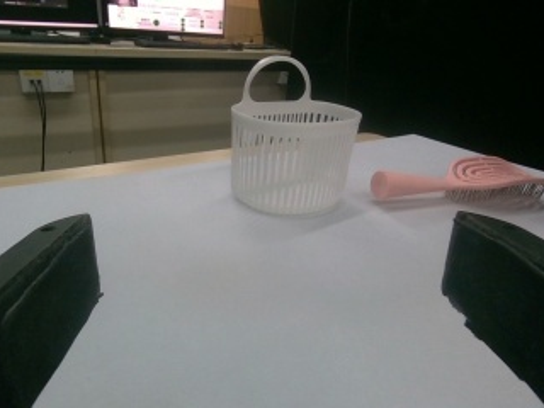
In an upside-down mirrored copy of this picture, flipped only top to bottom, which half holds the pink hairbrush: right or left?
Answer:
right
Does the pink hairbrush lie within pixel columns width / 2 to width?
Answer:
yes
Were the handle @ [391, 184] exchanged with an item placed at the very middle of the picture, in which direction, left or right, would the item be carried?
Answer:
right
Hit the handle from its left side, as seen in the image: would it move toward the picture's middle?
Answer:
no
